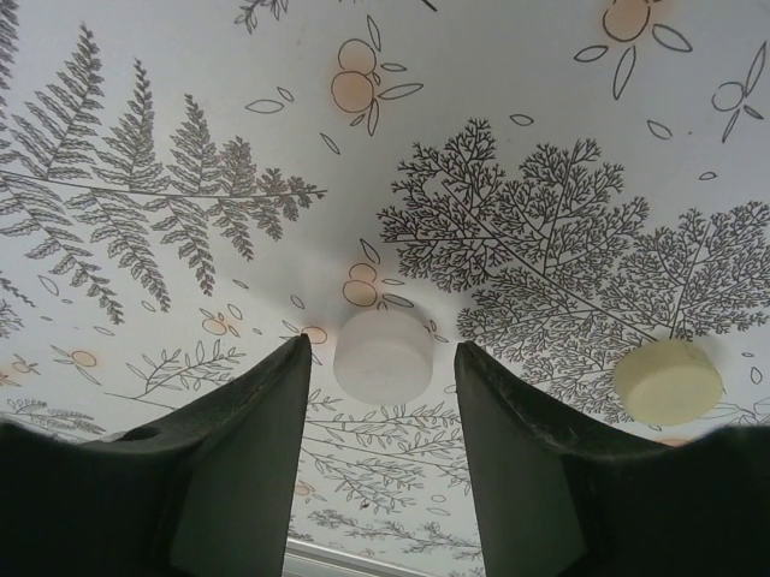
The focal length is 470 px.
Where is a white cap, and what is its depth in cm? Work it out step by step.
Position in the image: (383, 355)
Opposite edges: (335, 357), (432, 357)
Size in the image = 432 - 335 = 97 px
Real size ≈ 2.9 cm
Depth = focal length * real size / size in the image = 470 * 2.9 / 97 = 14.1 cm
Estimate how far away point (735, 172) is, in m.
0.12
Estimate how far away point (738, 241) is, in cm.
12.9
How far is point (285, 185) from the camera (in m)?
0.13
